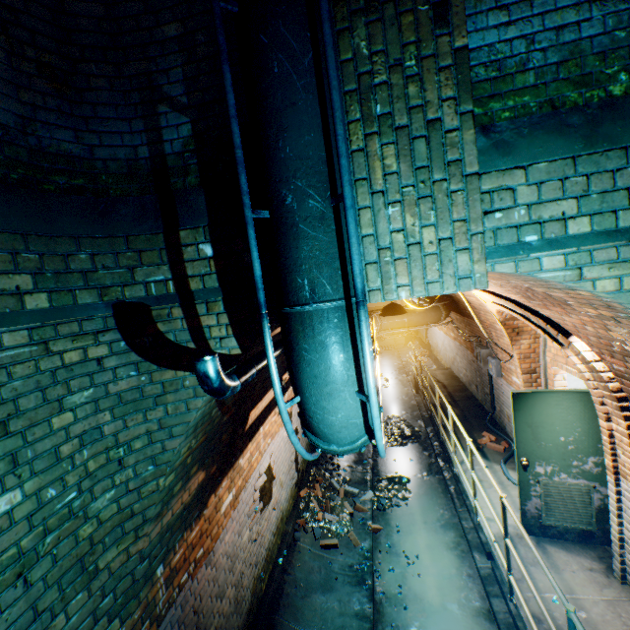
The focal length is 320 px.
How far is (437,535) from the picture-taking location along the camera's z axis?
5.86 m

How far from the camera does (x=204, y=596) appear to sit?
3141mm

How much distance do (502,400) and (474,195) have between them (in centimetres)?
672

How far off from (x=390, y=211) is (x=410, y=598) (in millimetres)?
5793

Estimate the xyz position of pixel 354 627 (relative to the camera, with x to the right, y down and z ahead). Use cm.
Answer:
(55, 434, 437)

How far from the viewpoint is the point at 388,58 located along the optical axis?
6.09 feet

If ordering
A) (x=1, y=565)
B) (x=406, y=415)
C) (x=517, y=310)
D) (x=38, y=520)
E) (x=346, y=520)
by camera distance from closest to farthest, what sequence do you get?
1. (x=1, y=565)
2. (x=38, y=520)
3. (x=517, y=310)
4. (x=346, y=520)
5. (x=406, y=415)

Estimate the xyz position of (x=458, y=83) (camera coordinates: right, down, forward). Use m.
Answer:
(0.82, -1.33, 1.81)

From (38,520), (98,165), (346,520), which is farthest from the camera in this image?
(346,520)

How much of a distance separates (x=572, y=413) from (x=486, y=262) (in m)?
3.43

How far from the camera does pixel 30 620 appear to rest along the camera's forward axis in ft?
5.57

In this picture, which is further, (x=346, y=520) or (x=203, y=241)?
(x=346, y=520)

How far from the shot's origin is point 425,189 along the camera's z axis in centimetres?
191

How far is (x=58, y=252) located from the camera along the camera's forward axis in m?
2.04

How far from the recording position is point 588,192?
1.87 meters

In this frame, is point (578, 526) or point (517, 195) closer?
point (517, 195)

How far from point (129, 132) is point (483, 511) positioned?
657cm

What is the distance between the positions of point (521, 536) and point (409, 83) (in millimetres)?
5710

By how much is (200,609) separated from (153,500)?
1585mm

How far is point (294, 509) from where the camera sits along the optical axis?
19.8 ft

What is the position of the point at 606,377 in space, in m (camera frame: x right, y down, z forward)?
(3.05, 0.65, 3.29)

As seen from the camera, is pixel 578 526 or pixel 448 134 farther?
pixel 578 526

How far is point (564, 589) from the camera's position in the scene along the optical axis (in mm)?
3689
